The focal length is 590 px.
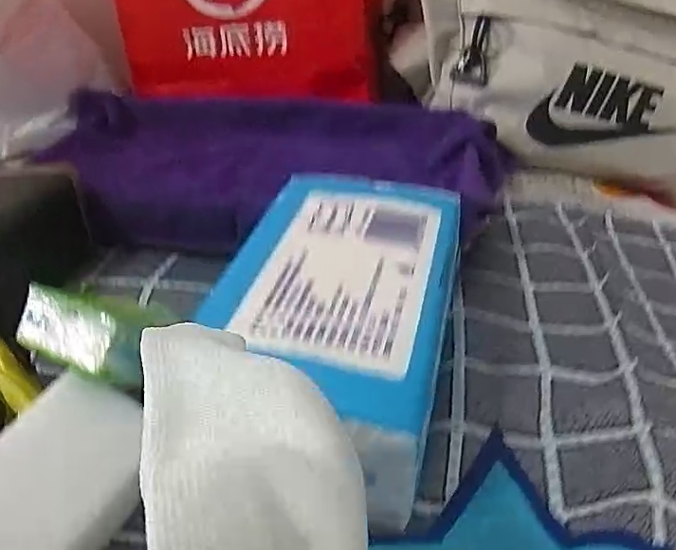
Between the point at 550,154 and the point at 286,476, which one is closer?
the point at 286,476

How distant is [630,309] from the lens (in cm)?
30.9

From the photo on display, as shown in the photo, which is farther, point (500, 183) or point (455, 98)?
point (455, 98)

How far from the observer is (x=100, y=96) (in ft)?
1.656

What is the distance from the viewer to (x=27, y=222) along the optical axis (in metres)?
0.291

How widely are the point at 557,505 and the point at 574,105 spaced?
1.124 feet

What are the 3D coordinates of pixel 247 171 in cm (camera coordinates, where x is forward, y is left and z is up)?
(44.6, 6.7, 8.1)

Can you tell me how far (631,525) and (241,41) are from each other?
46.4 centimetres

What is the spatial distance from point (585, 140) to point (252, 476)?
45.5 cm

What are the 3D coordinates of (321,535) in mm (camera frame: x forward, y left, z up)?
(73, 1, -35)

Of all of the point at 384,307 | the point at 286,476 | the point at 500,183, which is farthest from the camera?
the point at 500,183

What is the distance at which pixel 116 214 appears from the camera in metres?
0.344

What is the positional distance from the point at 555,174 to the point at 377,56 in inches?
7.27

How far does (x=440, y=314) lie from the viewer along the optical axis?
215 millimetres

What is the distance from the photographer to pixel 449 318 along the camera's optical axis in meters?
0.295

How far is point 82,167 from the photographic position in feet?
1.448

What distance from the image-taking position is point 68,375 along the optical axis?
0.200 metres

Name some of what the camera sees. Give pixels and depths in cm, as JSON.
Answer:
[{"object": "white foam block", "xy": [44, 493], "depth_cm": 16.4}, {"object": "blue box", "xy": [349, 294], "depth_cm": 21.7}]
